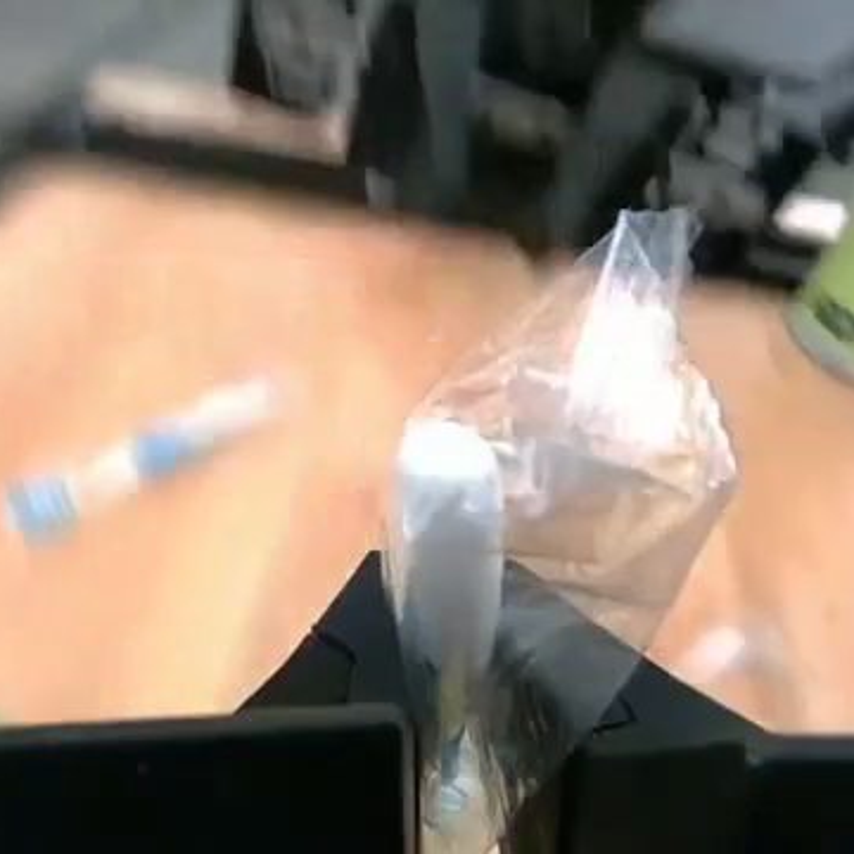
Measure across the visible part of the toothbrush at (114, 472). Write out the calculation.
Actual span ~ 15.7 cm
Opposite edges: (9, 522), (273, 399)
Span in the image = sqrt((273 - 9)**2 + (522 - 399)**2) = 291 px
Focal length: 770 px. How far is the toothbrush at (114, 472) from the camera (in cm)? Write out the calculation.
Distance = focal length * actual span / span in the image = 770 * 15.7 / 291 = 41.5 cm
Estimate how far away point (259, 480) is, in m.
0.413
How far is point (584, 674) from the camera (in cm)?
6.7
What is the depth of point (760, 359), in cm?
53.3
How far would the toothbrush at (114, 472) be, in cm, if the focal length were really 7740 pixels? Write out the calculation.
Distance = focal length * actual span / span in the image = 7740 * 15.7 / 291 = 417.6 cm
